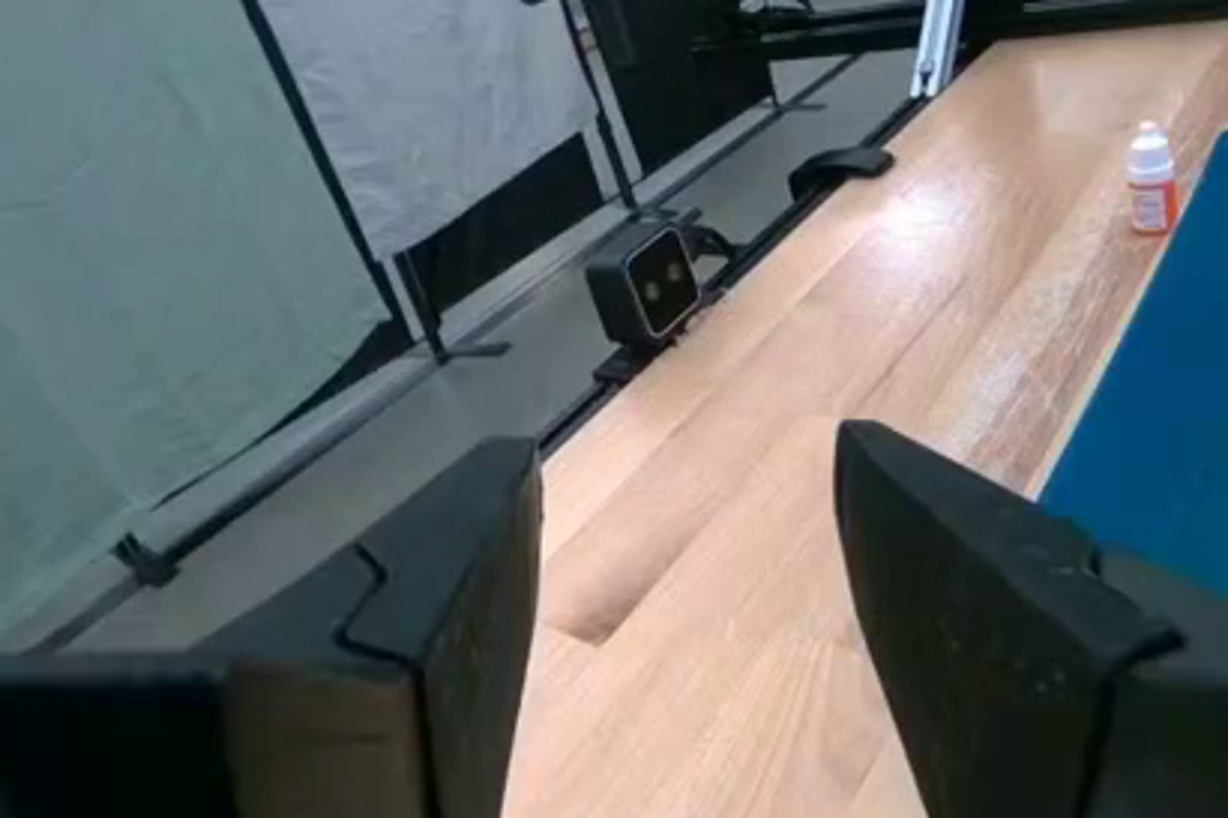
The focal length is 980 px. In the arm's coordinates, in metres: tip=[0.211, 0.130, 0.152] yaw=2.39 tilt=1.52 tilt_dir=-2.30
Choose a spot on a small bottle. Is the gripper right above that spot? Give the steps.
Small bottle: pixel (1148, 166)
Spot straight below the gripper: below the picture
Gap right in the picture ≈ 0.205 m
Gap up in the picture ≈ 0.319 m
Picture right, in the arm's axes = (cos(yaw), sin(yaw)) = (cos(2.39), sin(2.39)) = (-0.731, 0.683)
Picture up, in the arm's axes = (-sin(yaw), cos(yaw)) = (-0.683, -0.731)
Move = gap right × picture right + gap up × picture up = 0.205 × (-0.731, 0.683) + 0.319 × (-0.683, -0.731) = (-0.368, -0.093) m
Goal = tip + move = (0.211, 0.130) + (-0.368, -0.093) = (-0.157, 0.037) m
Distance to move = √((-0.368)² + (-0.093)²) = 0.380 m
Lined up (within 0.02 m)? 0.380 ≥ 0.02, so no
